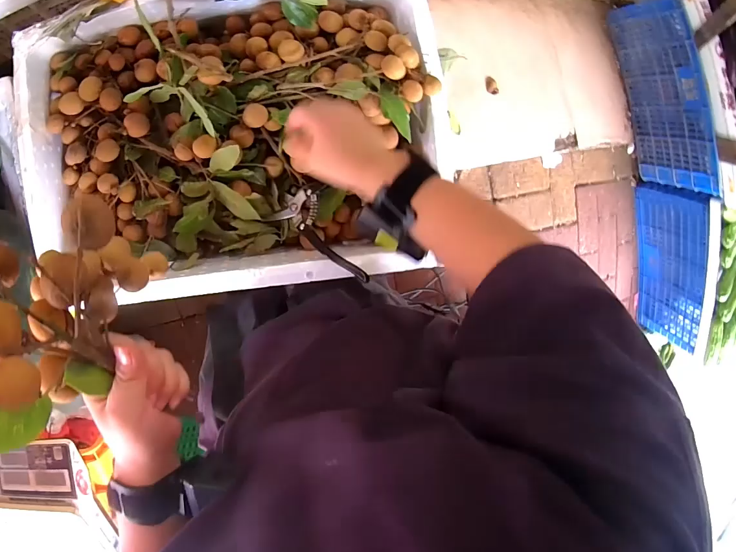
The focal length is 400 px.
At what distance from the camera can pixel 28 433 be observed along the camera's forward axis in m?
0.120

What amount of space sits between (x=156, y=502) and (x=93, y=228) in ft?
0.596

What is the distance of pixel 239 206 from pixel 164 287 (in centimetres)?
12.9

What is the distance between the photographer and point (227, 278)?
16.49 inches

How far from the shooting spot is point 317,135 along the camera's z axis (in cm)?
31.4

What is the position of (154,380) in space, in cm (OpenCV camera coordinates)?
(-12.2, 6.1, 20.2)

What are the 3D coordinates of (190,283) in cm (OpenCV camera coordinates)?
(-19.2, 0.7, 40.5)

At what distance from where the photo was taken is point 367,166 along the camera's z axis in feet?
0.995

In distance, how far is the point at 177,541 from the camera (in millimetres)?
168

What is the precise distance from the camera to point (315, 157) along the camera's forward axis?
320 millimetres

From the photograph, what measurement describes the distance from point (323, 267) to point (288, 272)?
0.041 meters

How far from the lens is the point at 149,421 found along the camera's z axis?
18.9cm

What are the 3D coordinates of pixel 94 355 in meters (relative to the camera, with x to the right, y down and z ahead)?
(-0.139, 0.040, 0.166)

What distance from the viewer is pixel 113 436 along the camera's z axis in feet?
0.589

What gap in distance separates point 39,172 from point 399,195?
40.5 centimetres

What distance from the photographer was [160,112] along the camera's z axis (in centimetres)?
41.8
